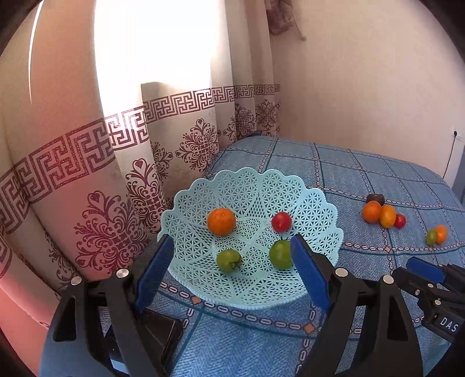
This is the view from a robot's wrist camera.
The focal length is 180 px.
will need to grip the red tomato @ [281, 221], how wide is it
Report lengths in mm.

That'd be about 28 millimetres.

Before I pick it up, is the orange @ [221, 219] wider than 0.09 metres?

no

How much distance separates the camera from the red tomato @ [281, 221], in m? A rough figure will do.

Somewhere near 0.23 metres.

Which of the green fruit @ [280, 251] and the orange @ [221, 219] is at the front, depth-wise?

The green fruit is closest.

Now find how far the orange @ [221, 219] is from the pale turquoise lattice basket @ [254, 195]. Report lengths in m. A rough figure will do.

Around 0.08 metres, point to point.

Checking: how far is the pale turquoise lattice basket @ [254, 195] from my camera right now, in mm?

284 millimetres.

